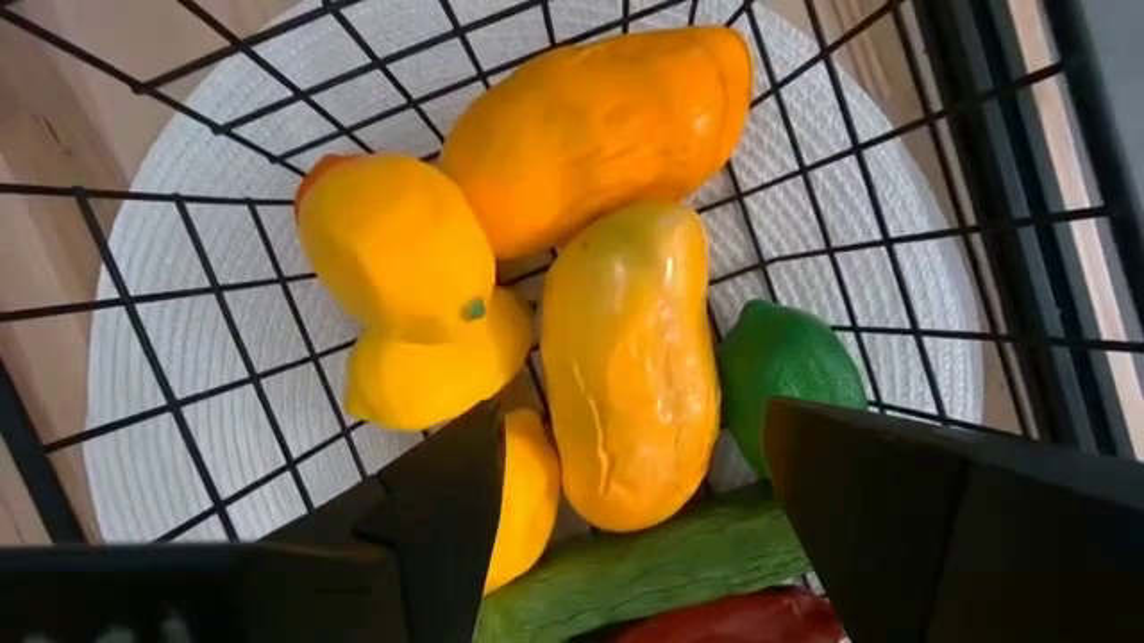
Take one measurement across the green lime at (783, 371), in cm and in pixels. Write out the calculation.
Real size ≈ 4.7 cm
Edges: (724, 414), (836, 334)
Apparent size = √((836 - 724)² + (414 - 334)²) = 138 px
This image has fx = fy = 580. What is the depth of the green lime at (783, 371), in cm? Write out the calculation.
Depth = focal length × real size / apparent size = 580 × 4.7 / 138 = 19.8 cm
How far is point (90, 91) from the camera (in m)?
0.235
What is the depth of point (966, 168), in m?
0.233
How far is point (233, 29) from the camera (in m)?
0.233
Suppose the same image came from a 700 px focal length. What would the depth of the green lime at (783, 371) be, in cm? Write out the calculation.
Depth = focal length × real size / apparent size = 700 × 4.7 / 138 = 23.8 cm
